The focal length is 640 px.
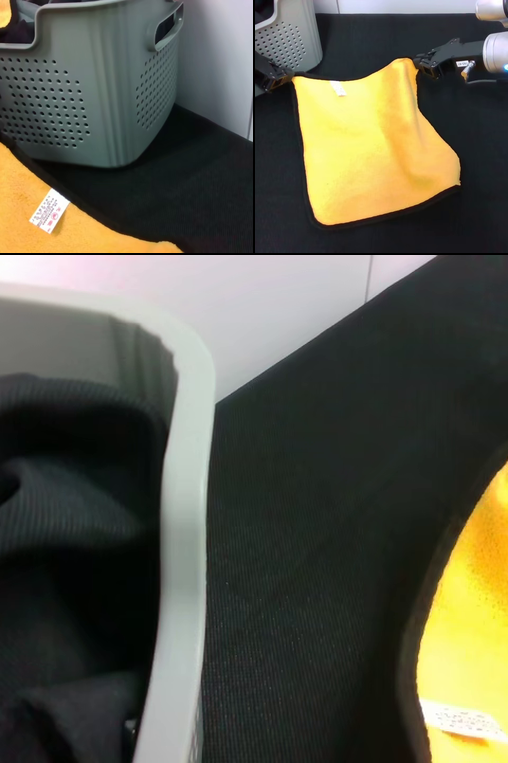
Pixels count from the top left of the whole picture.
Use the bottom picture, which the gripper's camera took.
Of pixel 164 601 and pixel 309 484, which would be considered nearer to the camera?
pixel 164 601

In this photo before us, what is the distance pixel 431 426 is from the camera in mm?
444

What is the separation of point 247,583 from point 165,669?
0.714 feet

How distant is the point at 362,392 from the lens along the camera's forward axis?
0.47m

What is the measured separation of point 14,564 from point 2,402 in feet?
0.12

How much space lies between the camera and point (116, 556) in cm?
15.2

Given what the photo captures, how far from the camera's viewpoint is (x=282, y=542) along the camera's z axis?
0.37 m

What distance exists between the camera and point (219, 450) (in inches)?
16.72

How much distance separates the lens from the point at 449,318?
543 millimetres

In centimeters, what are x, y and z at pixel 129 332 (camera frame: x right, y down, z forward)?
(-3.4, -4.8, 17.6)

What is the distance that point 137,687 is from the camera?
0.479ft

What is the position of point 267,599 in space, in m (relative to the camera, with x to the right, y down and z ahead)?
(0.007, 0.048, 0.340)

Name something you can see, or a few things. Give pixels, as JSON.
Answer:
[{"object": "dark cloth", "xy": [30, 571]}]

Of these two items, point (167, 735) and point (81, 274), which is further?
point (81, 274)

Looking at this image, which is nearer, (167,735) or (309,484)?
(167,735)

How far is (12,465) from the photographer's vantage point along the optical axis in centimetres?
13.9

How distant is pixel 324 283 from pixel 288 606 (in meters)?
0.28
